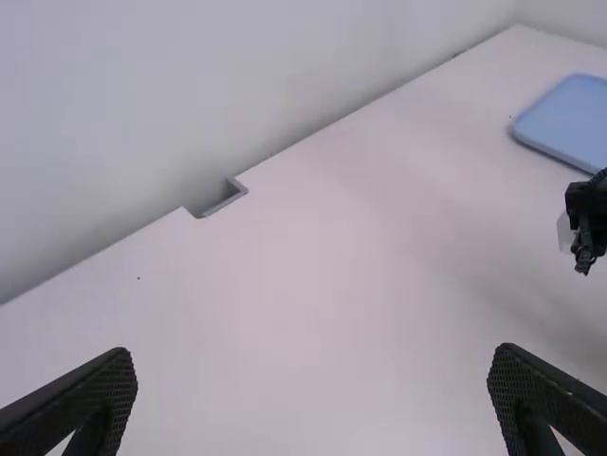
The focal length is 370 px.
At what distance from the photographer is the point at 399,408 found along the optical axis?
26.1 centimetres

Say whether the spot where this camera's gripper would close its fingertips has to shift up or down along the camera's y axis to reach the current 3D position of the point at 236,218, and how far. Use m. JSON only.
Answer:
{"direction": "up", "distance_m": 0.048}

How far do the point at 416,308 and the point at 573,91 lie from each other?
0.500 metres

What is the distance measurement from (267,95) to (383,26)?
208 mm

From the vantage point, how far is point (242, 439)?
9.63 inches

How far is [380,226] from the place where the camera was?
0.380 metres

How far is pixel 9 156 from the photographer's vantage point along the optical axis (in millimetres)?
277

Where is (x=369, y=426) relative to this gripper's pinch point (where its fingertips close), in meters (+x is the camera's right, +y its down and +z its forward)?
(0.039, 0.099, 0.158)

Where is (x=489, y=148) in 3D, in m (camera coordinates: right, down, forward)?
(0.232, -0.108, 0.479)

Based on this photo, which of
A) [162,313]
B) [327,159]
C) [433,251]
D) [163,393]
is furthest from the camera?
[327,159]

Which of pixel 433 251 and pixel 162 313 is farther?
pixel 433 251

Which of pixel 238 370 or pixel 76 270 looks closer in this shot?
pixel 238 370

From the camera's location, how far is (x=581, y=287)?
33.7 cm

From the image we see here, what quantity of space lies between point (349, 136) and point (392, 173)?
0.087m

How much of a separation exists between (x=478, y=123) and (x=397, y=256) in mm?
285

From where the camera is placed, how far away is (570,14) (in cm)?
69.5

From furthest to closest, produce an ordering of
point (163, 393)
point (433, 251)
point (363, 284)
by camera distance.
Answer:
point (433, 251) → point (363, 284) → point (163, 393)

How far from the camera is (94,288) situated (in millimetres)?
320

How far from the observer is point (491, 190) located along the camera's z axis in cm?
42.3

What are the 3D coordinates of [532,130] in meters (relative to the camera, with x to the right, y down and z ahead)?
(0.300, -0.137, 0.499)

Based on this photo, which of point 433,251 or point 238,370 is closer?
point 238,370

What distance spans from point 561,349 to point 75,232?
437 mm

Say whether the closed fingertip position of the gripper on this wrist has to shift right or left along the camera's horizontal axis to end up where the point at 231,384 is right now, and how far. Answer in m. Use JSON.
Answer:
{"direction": "left", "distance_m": 0.059}

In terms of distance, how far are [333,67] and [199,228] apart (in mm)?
272

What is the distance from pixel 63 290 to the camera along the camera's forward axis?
31.8 centimetres

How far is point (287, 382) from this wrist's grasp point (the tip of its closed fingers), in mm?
193

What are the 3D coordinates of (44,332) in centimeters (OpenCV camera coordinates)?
(-21.2, 8.0, 29.1)
